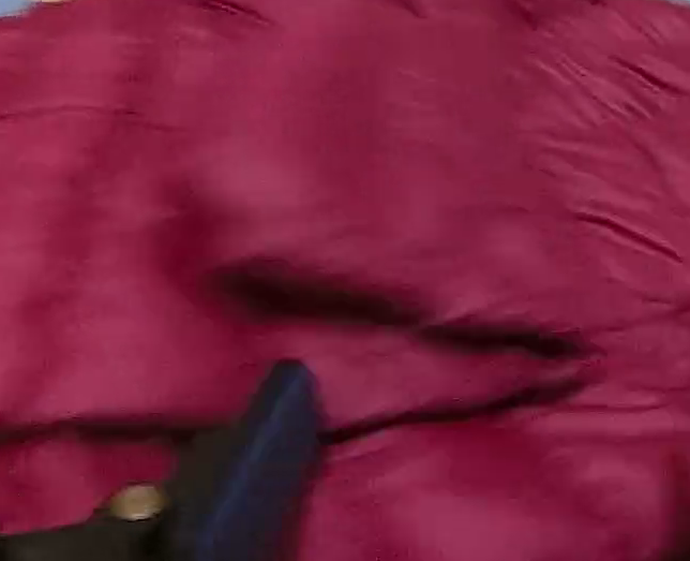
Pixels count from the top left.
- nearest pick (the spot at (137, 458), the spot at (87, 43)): spot at (137, 458)
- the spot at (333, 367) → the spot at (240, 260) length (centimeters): 3.3
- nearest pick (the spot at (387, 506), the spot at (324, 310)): spot at (387, 506)
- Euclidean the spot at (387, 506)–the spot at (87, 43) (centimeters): 19.5
